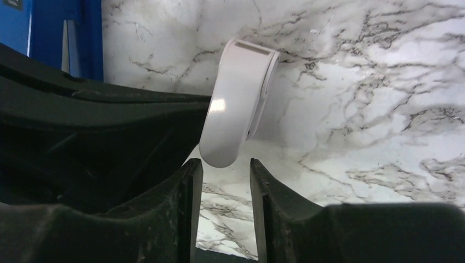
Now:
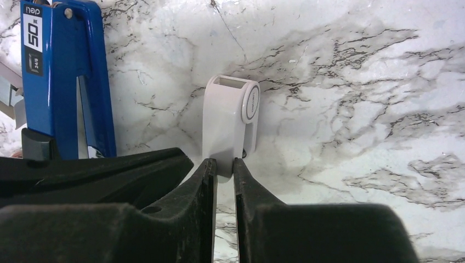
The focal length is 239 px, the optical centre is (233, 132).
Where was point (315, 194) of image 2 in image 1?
[313, 183]
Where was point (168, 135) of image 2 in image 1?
hidden
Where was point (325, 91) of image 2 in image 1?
[344, 71]
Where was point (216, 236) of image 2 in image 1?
[201, 218]
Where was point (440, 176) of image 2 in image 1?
[451, 179]
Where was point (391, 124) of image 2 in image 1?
[411, 116]
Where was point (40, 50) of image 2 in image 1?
out of view
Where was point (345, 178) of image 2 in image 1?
[349, 170]
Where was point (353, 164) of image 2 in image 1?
[360, 155]
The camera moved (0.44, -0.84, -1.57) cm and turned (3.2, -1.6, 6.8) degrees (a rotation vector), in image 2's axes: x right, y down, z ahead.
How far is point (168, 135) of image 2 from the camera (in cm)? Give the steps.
Match in image 1: hidden, so can't triangulate
Depth by eye ≈ 19.5 cm
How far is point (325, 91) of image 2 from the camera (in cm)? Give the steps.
Match in image 1: (344, 71)
Lens distortion: small
Corrected for the turn = (344, 71) rotated by (-3.2, 1.6, -6.8) degrees = (343, 71)
Parallax in y = 71 - 91 = -20 px
Pixels from centre = 71 - 132 = -61 px
Depth = (focal length · move down - pixels from centre · move ahead) / parallax = (239 · (-0.84) - (-61) · (-1.57)) / (-20) = (-200.76 - 95.77) / (-20) = -296.53 / (-20) = 14.8 cm
